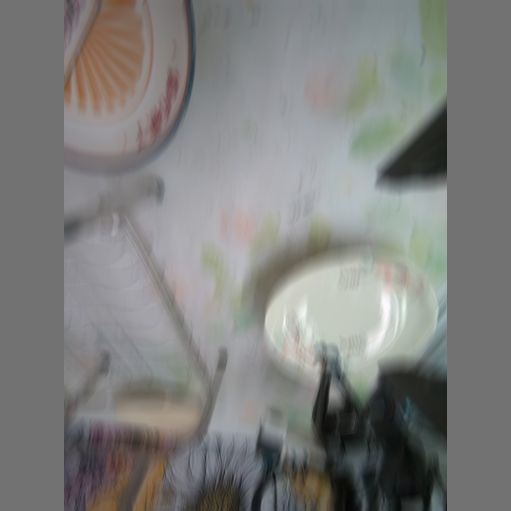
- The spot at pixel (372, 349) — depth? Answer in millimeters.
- 314 mm
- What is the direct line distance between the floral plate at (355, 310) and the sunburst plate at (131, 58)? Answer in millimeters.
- 366 mm
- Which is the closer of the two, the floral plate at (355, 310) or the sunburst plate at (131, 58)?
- the sunburst plate
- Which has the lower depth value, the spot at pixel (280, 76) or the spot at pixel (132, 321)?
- the spot at pixel (280, 76)
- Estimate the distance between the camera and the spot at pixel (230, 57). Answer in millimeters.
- 205 mm
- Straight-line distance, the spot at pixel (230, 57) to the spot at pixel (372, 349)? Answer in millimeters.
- 386 mm
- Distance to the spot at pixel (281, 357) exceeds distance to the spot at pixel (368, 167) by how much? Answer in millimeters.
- 90 mm
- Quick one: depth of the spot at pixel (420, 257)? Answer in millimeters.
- 271 mm
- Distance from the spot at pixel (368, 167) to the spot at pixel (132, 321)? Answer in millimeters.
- 397 mm
